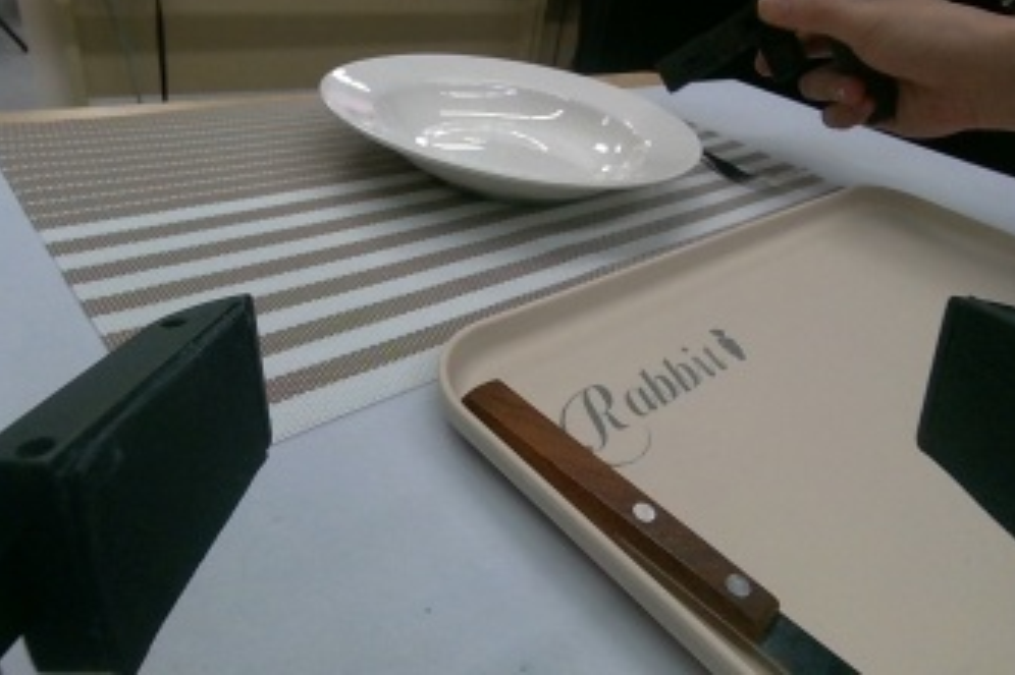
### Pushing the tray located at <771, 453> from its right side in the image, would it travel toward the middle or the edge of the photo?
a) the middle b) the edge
a

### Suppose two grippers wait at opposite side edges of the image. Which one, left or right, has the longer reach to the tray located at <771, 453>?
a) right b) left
b

